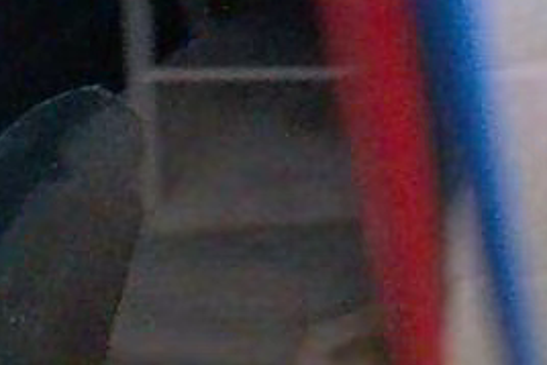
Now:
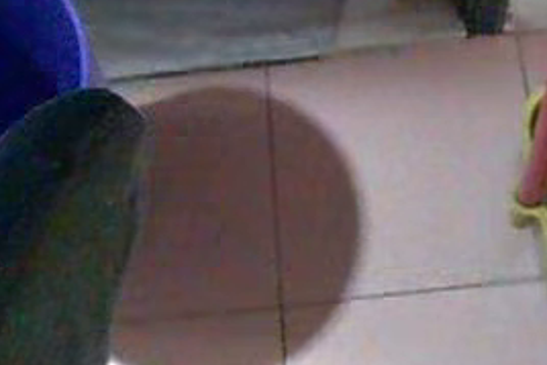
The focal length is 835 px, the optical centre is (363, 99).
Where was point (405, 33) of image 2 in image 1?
out of view
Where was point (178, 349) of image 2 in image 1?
out of view
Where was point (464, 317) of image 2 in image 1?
out of view
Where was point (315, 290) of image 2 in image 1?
out of view
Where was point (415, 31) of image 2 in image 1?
out of view
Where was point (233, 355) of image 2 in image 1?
out of view
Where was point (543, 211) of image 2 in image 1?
out of view
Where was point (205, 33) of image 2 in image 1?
out of view
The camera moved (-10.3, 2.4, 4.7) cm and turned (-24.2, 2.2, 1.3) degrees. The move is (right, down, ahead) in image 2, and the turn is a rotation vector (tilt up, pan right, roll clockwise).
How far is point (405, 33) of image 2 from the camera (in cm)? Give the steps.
Same point in image 1: out of view, so can't triangulate
Depth ~ 93.8 cm
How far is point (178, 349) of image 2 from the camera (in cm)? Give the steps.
Same point in image 1: out of view, so can't triangulate
Depth ~ 80.4 cm
